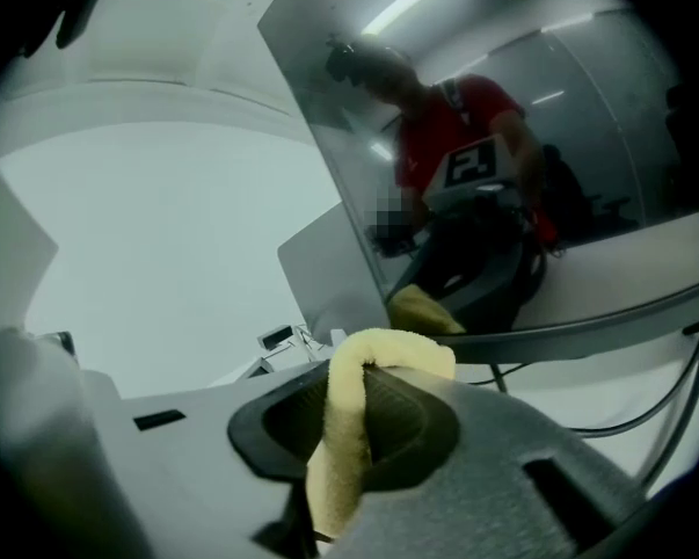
What's the distance from my viewpoint to the surface at (202, 291)?
828 millimeters
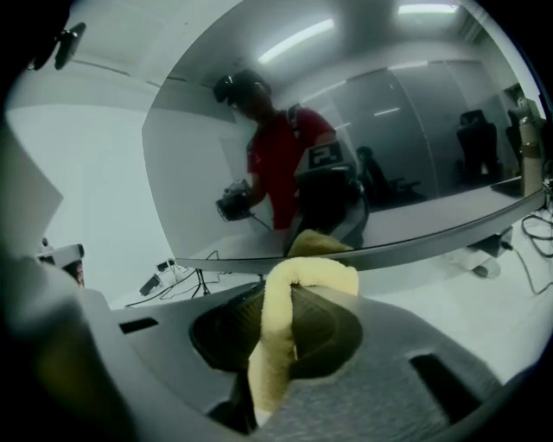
What's the distance from my viewpoint to the surface at (166, 269)?
496 millimeters
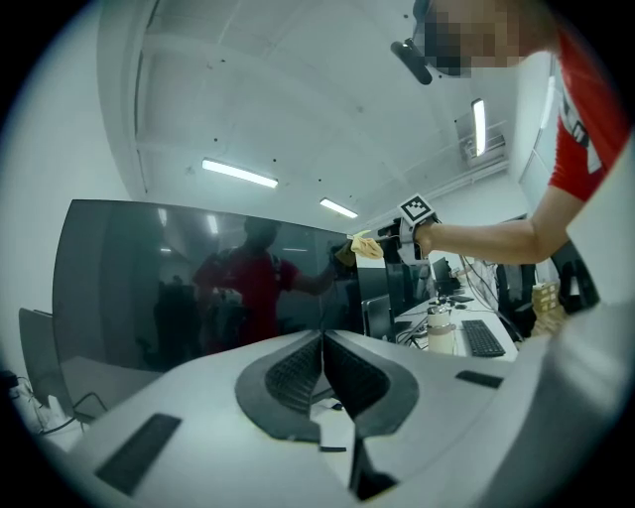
What's the distance from my viewpoint to the cloth seen at (366, 247)?
364 millimeters
